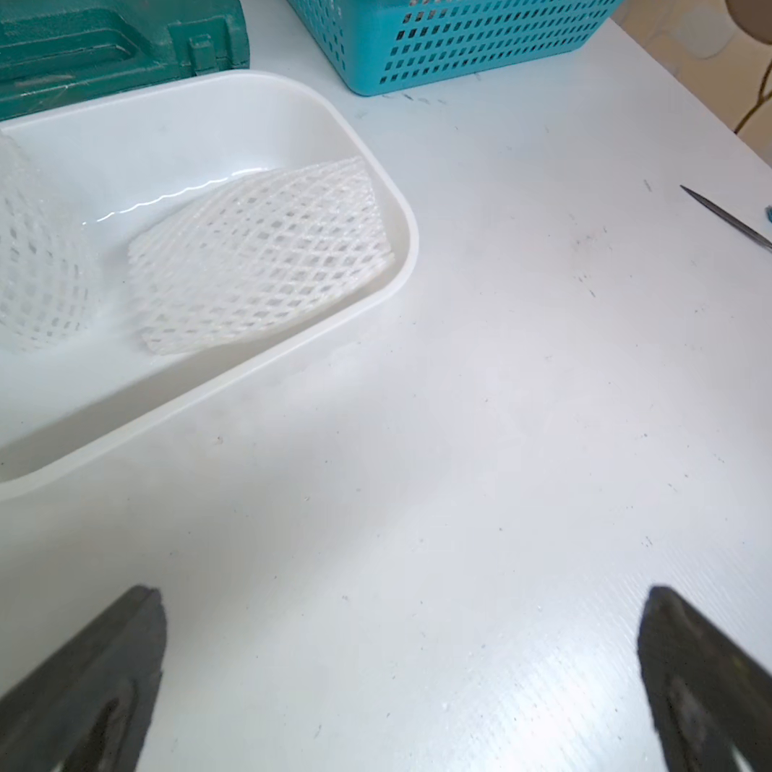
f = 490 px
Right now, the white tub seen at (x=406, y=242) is 19.0 centimeters from the gripper tips.
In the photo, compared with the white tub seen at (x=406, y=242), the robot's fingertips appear lower.
